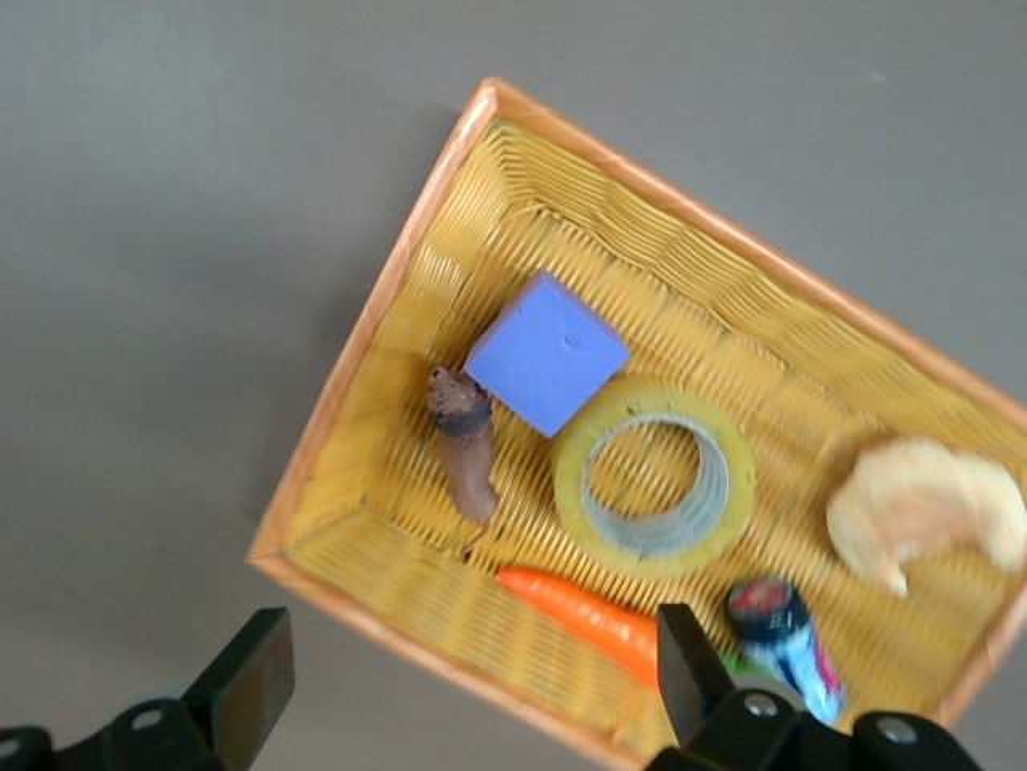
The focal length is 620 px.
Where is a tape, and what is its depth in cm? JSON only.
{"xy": [671, 542], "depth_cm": 35.9}
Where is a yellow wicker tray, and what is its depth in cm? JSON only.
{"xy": [718, 317], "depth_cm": 36.7}
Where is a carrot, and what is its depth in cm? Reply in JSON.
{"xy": [618, 633], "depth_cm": 38.6}
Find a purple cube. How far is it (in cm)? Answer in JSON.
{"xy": [548, 354], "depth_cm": 31.5}
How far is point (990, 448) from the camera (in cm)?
34.0
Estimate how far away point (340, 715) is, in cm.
42.3
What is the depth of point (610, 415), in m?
0.334
